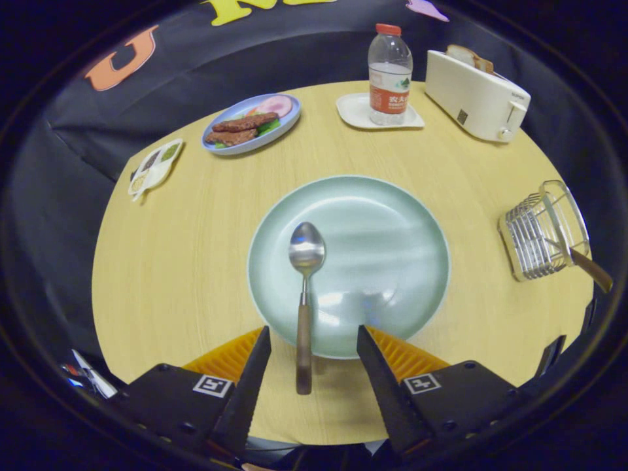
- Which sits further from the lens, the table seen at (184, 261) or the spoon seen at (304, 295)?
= table
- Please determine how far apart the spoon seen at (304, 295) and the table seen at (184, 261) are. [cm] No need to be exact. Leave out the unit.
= 20
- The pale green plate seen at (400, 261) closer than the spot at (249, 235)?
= Yes.
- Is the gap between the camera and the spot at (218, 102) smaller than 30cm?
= No.
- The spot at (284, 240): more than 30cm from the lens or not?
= No.
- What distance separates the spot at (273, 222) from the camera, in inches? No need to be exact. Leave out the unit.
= 9
